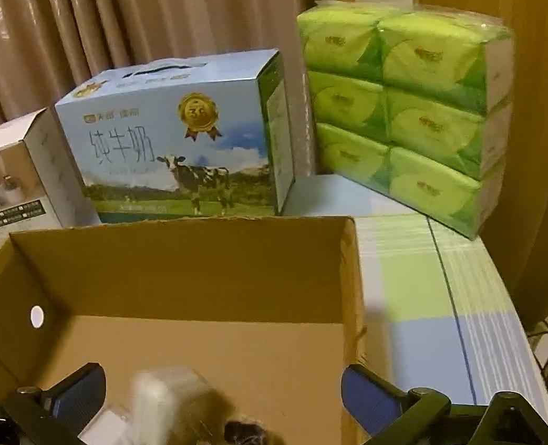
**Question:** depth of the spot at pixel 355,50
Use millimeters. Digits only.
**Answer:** 440

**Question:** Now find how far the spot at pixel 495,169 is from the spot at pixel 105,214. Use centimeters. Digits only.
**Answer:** 53.5

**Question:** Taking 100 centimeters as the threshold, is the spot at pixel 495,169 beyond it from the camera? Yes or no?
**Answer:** No

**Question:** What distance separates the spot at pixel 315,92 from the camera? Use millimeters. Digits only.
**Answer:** 536

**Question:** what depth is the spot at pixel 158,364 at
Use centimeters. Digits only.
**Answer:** 35.1

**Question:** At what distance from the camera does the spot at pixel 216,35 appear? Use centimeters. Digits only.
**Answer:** 119.0

